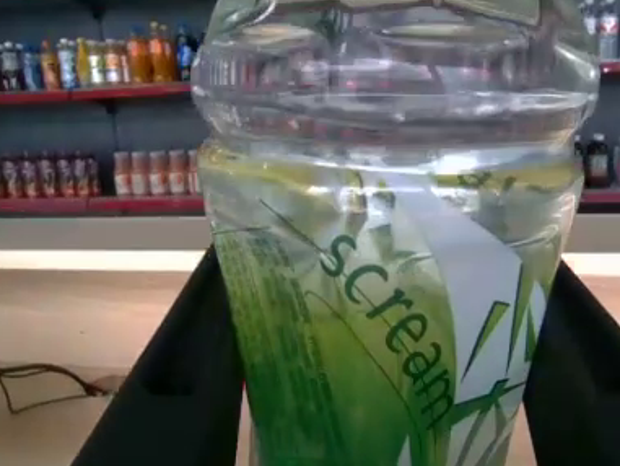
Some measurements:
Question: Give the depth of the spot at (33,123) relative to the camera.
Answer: 245 cm, roughly.

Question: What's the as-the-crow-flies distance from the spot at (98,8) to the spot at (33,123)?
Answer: Looks like 60 cm.

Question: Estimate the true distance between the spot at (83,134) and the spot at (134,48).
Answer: It's about 53 cm.

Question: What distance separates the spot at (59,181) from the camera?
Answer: 227 cm or so.

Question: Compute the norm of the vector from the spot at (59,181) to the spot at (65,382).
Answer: Best guess: 188 cm.

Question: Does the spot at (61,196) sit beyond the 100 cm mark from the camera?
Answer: Yes.

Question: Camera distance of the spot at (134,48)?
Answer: It's about 213 cm away.

